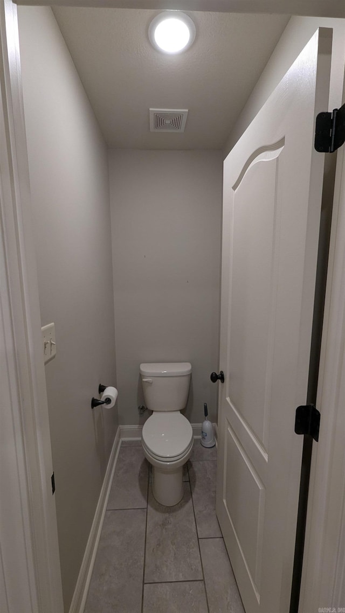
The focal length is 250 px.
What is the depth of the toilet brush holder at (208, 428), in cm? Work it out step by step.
Opposite edges: (206, 403), (206, 448)
True size ≈ 37.9 cm
Size in pixels = 448 - 403 = 45 px
Distance from the camera = focal length × true size / size in pixels = 250 × 37.9 / 45 = 210.6 cm
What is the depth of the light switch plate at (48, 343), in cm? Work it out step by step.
Opposite edges: (47, 324), (50, 361)
True size ≈ 12.3 cm
Size in pixels = √((50 - 47)² + (361 - 324)²) = 37 px
Distance from the camera = focal length × true size / size in pixels = 250 × 12.3 / 37 = 83.1 cm
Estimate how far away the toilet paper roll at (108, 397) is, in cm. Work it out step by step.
Opposite edges: (109, 386), (109, 408)
True size ≈ 12.3 cm
Size in pixels = 408 - 386 = 22 px
Distance from the camera = focal length × true size / size in pixels = 250 × 12.3 / 22 = 139.8 cm
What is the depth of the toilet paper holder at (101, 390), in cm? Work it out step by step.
Opposite edges: (100, 384), (100, 405)
True size ≈ 11.4 cm
Size in pixels = 405 - 384 = 21 px
Distance from the camera = focal length × true size / size in pixels = 250 × 11.4 / 21 = 135.7 cm
